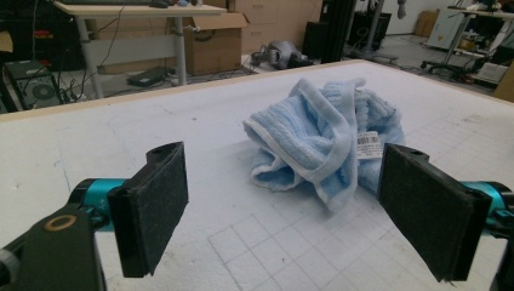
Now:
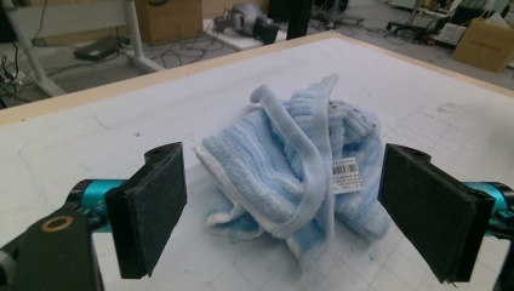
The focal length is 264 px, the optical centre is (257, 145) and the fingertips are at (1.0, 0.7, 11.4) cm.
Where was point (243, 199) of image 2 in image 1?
[282, 152]
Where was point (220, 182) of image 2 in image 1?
[264, 142]
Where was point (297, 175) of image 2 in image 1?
[327, 137]
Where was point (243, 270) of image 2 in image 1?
[279, 210]
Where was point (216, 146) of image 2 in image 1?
[262, 117]
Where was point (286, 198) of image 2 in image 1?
[318, 150]
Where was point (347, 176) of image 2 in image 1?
[370, 145]
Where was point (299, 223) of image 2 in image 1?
[328, 169]
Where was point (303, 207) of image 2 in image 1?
[332, 156]
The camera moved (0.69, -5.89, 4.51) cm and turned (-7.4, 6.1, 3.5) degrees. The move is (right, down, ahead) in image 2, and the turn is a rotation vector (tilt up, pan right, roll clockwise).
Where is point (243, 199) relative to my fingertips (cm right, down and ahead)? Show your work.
Same point in image 1: (282, 152)
Lens distortion: small
Without the rotation = (282, 152) rotated by (7.4, -6.1, -3.5) degrees = (253, 117)
Parallax in y = 117 - 199 = -82 px
Pixels from centre = 117 - 145 = -28 px
Depth = (focal length * move down - pixels from centre * move ahead) / parallax = (264 * (-5.89) - (-28) * 4.51) / (-82) = (-1554.96 - (-126.28)) / (-82) = -1428.68 / (-82) = 17.4 cm
Right of the camera = (x - centre x) * depth / focal length = (243 - 257) * 17.4 / 264 = -0.9 cm
Down from the camera = (y - centre y) * depth / focal length = (199 - 145) * 17.4 / 264 = 3.6 cm
Offset = (right, down, depth) - fingertips = (-0.9, 3.6, 17.4) - (1.0, 0.7, 11.4) = (-1.9, 2.9, 6.0) cm
Between the fingers? no
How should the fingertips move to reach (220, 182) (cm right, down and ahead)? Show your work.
Same point in image 1: (264, 142)
Lens distortion: small
Without the rotation = (264, 142) rotated by (7.4, -6.1, -3.5) degrees = (235, 108)
Parallax in y = 108 - 182 = -74 px
Pixels from centre = 108 - 145 = -37 px
Depth = (focal length * move down - pixels from centre * move ahead) / parallax = (264 * (-5.89) - (-37) * 4.51) / (-74) = (-1554.96 - (-166.87)) / (-74) = -1388.09 / (-74) = 18.8 cm
Right of the camera = (x - centre x) * depth / focal length = (220 - 257) * 18.8 / 264 = -2.6 cm
Down from the camera = (y - centre y) * depth / focal length = (182 - 145) * 18.8 / 264 = 2.6 cm
Offset = (right, down, depth) - fingertips = (-2.6, 2.6, 18.8) - (1.0, 0.7, 11.4) = (-3.6, 1.9, 7.4) cm
Between the fingers? no
